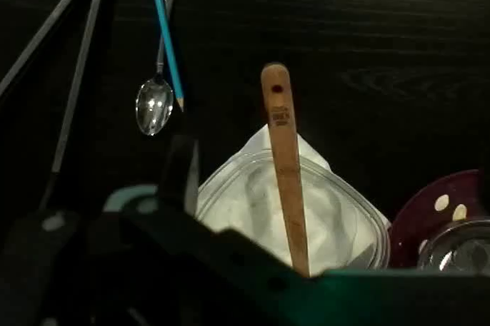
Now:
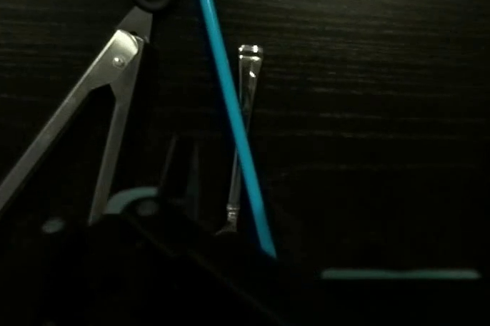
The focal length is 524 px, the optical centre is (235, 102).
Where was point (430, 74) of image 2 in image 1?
out of view
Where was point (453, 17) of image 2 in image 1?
out of view
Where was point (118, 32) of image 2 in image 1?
out of view
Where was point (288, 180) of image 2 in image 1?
[195, 51]
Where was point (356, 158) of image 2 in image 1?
[237, 40]
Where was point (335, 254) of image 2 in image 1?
[224, 99]
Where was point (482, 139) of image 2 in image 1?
[318, 33]
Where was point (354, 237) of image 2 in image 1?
[236, 90]
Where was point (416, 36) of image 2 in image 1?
out of view
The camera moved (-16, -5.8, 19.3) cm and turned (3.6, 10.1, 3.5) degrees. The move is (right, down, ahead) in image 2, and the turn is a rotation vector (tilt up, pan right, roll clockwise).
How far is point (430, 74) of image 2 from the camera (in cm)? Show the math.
Match in image 1: out of view, so can't triangulate
Depth ≈ 30.3 cm
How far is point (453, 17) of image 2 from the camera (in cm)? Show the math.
Match in image 1: out of view, so can't triangulate
Depth ≈ 30.0 cm
